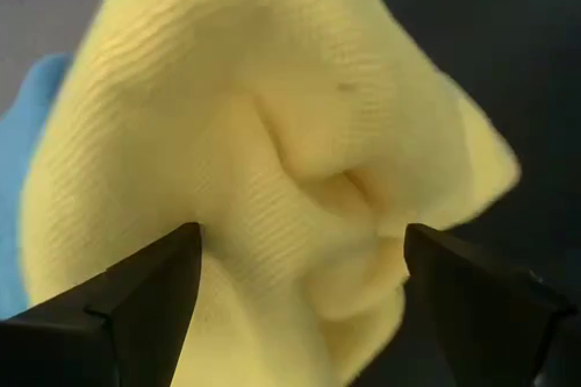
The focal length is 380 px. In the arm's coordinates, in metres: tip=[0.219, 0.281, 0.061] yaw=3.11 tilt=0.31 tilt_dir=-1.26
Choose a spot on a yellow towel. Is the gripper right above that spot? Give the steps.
Yellow towel: pixel (280, 167)
Going straight down, the gripper lands at: (306, 247)
Offset right in the image ≈ -0.007 m
Offset up in the image ≈ 0.023 m
Image right, in the arm's axes = (cos(yaw), sin(yaw)) = (cos(3.11), sin(3.11)) = (-1.000, 0.032)
Image up, in the arm's axes = (-sin(yaw), cos(yaw)) = (-0.032, -1.000)
Move = offset right × image right + offset up × image up = -0.007 × (-1.000, 0.032) + 0.023 × (-0.032, -1.000) = (0.006, -0.023) m
Goal = tip + move = (0.219, 0.281) + (0.006, -0.023) = (0.225, 0.258) m
Length of the move = √(0.006² + (-0.023)²) = 0.024 m
Lined up (within 0.02 m)? 0.024 ≥ 0.02, so no
